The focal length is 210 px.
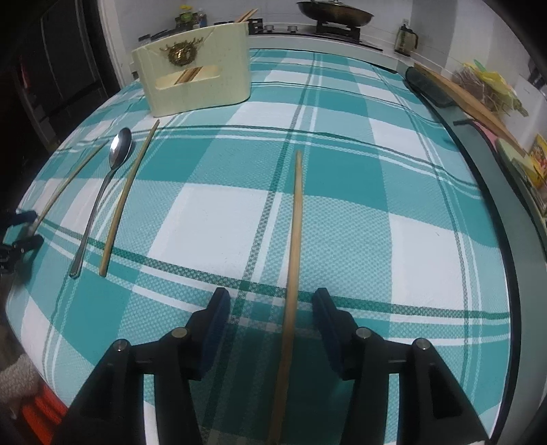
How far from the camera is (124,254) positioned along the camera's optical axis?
13.9 cm

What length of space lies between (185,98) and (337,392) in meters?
0.356

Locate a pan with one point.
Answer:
(335, 13)

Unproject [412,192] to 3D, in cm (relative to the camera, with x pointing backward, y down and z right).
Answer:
(-16.4, -4.2, 13.6)

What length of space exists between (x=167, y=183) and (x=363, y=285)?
18.5 centimetres

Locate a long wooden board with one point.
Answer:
[471,99]

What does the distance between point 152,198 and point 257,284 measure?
12.4 centimetres

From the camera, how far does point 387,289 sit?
0.401 feet

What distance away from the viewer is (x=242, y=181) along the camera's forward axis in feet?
0.565

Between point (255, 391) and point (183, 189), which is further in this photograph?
point (183, 189)

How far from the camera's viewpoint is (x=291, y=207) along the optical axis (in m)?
0.158

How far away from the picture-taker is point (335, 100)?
258 millimetres

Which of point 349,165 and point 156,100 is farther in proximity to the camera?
point 156,100

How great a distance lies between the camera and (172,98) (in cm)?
22.7

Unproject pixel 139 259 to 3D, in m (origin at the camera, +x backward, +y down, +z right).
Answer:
(-0.137, 0.017, -0.099)

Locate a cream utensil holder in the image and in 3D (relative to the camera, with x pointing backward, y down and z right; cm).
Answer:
(194, 79), at (-20.8, -21.0, -10.1)

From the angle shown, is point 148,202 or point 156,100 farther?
point 156,100

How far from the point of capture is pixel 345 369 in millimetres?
63

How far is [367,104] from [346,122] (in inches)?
3.67

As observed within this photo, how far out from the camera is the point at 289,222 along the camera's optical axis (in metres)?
0.151
